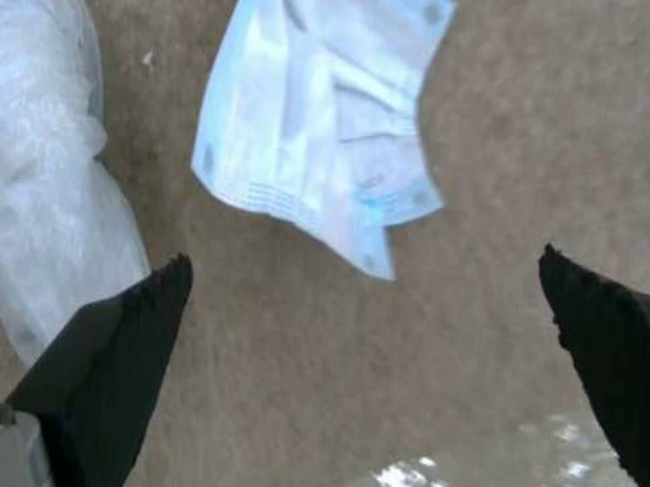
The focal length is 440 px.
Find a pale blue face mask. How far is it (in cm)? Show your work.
Pixel: (307, 139)
Opposite edges: (219, 52), (417, 130)
Size in pixels = √((417 − 219)² + (130 − 52)²) = 213 px
Actual size ≈ 8.7 cm
Depth = focal length × actual size ÷ size in pixels = 440 × 8.7 ÷ 213 = 18.0 cm
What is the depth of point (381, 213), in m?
0.19
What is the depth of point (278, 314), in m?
0.19
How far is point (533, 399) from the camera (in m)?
0.19
